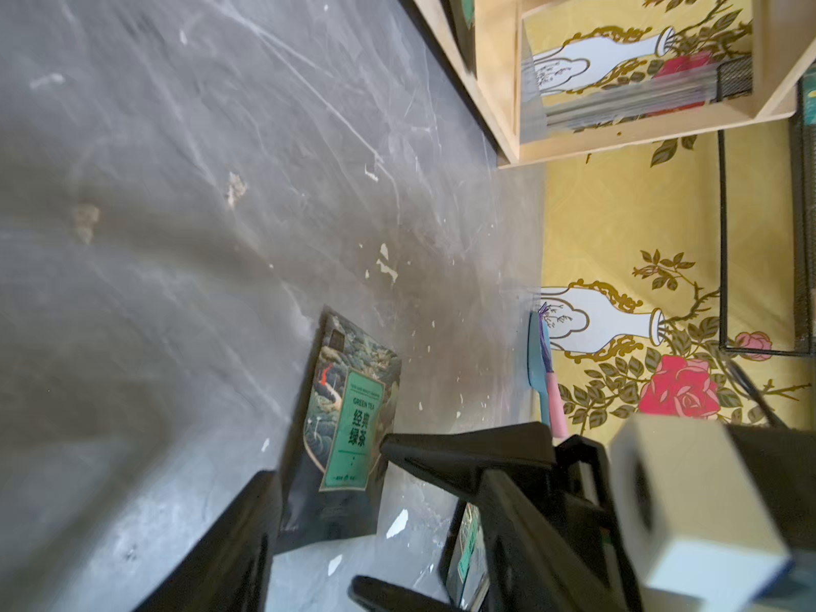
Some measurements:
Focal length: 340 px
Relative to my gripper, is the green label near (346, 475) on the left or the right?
For the green label near (346, 475), it's left.
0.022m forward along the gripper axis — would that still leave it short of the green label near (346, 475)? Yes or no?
Yes.
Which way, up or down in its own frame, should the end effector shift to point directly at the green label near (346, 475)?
Go down.
